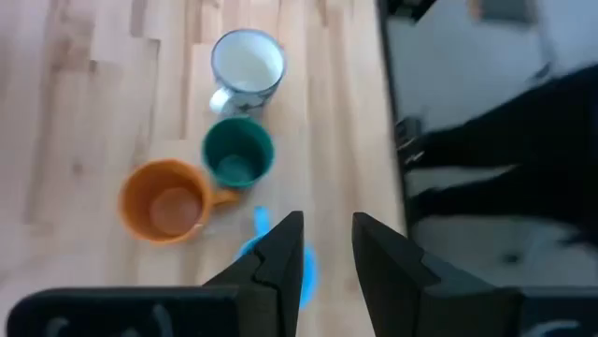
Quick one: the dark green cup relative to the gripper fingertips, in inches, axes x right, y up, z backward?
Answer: (-3.8, 1.9, -12.0)
